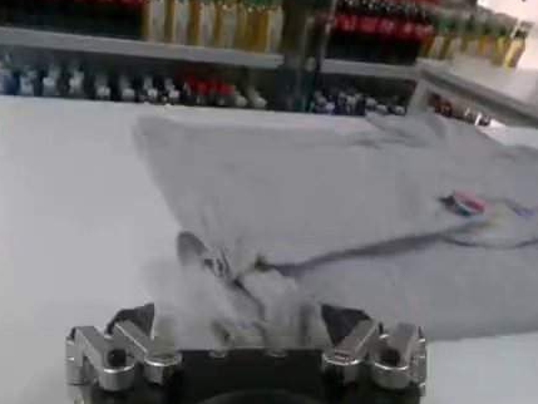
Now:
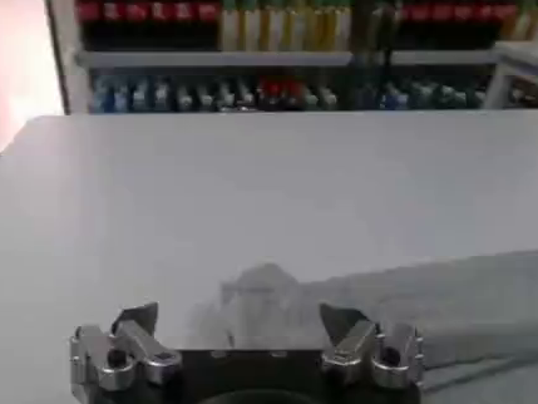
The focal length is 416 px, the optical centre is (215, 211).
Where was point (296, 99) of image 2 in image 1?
[225, 100]
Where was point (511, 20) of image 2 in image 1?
[428, 40]
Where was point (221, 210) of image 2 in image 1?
[139, 232]
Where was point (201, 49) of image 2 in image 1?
[122, 35]
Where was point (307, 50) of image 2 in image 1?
[237, 49]
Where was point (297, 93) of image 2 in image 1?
[226, 93]
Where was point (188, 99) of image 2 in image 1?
[107, 91]
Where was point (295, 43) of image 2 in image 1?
[224, 39]
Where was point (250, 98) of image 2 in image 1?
[176, 94]
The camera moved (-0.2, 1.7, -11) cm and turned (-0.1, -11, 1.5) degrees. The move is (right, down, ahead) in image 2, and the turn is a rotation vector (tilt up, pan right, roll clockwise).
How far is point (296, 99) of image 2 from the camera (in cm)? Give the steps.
In image 1: (225, 100)
Lens distortion: small
With the camera's turn undone = (225, 100) rotated by (0.1, 11, -1.5) degrees = (303, 95)
Shift in x = 303 − 296 = 7 px, too small to triangulate
Depth by eye ≈ 140.2 cm
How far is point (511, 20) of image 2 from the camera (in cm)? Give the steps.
In image 1: (428, 40)
Lens distortion: small
With the camera's turn undone = (428, 40) rotated by (0.1, 11, -1.5) degrees = (536, 9)
Shift in x = 536 − 511 = 25 px
Pixels from centre = 536 − 215 = 321 px
Depth = (focal length × move right − pixels from centre × move ahead) / shift = (416 × (-0.2) − 321 × (-11)) / 25 = (-83.2 − (-3531)) / 25 = 3447.8 / 25 = 137.9 cm
